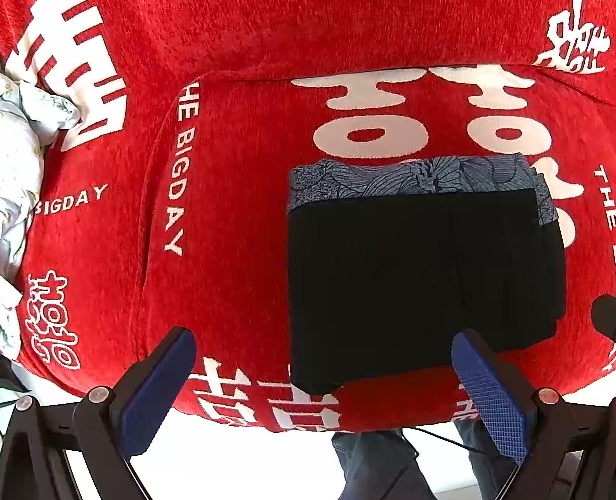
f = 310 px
Q1. Between the red cushion at [231, 210] and the folded black pants at [421, 269], which is nearer the lens?
A1. the folded black pants

Q2. Estimate the distance between the camera and the spot at [417, 418].
A2. approximately 315 millimeters

Q3. please estimate depth for the spot at [469, 145]
A3. approximately 331 millimeters

Q4. Are the camera and the spot at [445, 105] more than 190 millimeters apart? (yes/no)
A4. yes

